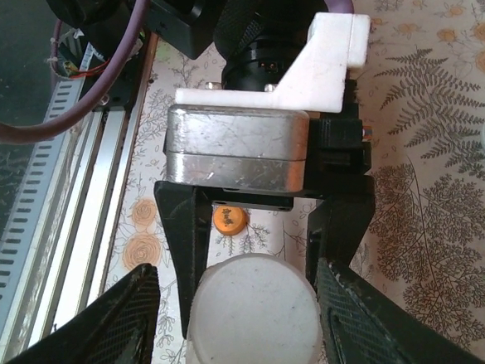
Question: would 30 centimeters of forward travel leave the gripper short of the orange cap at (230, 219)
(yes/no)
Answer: no

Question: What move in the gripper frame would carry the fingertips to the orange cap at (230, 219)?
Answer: 0.3 centimeters left, 10.8 centimeters down, 17.7 centimeters forward

